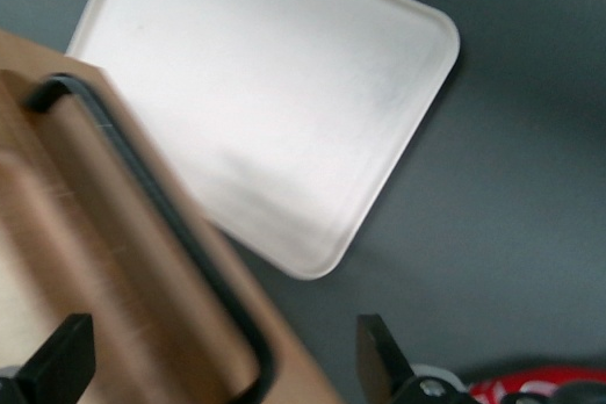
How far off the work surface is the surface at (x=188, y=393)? 262 mm
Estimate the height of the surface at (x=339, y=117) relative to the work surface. 0 mm
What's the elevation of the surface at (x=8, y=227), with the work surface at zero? 299 mm
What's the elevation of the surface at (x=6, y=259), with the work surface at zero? 305 mm
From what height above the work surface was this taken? 423 mm
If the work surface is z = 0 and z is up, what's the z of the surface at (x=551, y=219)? 0 mm
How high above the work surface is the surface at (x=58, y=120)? 249 mm
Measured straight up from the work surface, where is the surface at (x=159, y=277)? 251 mm
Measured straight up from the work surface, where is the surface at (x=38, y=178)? 275 mm
